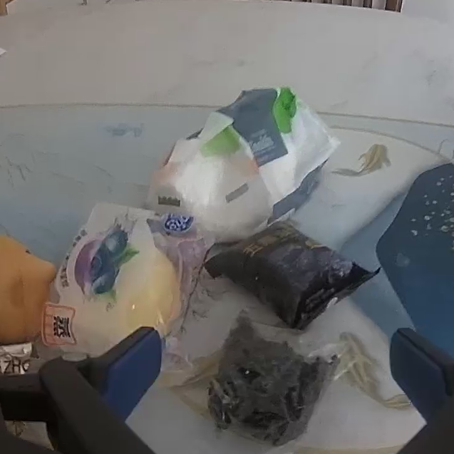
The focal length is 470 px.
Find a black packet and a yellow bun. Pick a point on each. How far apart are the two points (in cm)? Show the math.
Black packet: pixel (292, 271), depth ≈ 20.9 cm
Yellow bun: pixel (10, 293), depth ≈ 18.5 cm
Difference across the image ≈ 12.8 cm
Depth difference = 20.9 − 18.5 = 2.4 cm
Total distance = √(difference across the image² + depth difference²) = √(12.8² + 2.4²) = 13.0 cm
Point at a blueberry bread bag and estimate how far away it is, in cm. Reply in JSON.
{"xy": [119, 277], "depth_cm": 19.4}
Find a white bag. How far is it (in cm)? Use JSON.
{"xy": [245, 168], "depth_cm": 24.4}
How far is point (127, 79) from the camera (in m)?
0.42
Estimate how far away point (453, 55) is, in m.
0.48
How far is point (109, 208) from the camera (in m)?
0.22
